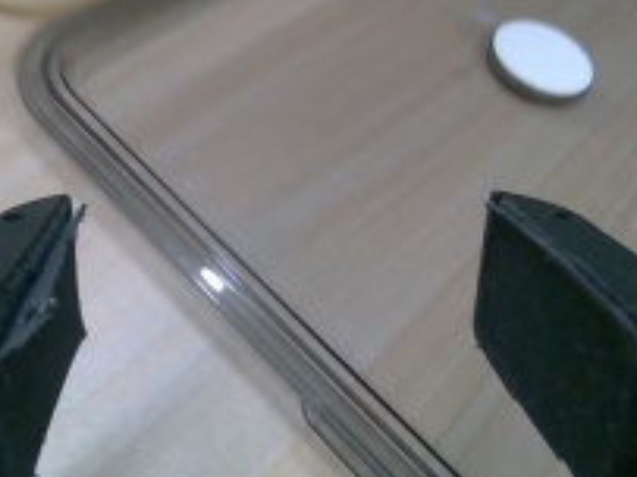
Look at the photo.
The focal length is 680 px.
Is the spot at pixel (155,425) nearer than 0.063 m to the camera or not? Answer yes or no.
no

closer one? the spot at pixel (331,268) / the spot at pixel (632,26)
It's the spot at pixel (331,268).

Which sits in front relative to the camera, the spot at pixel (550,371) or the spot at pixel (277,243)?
It's the spot at pixel (550,371).

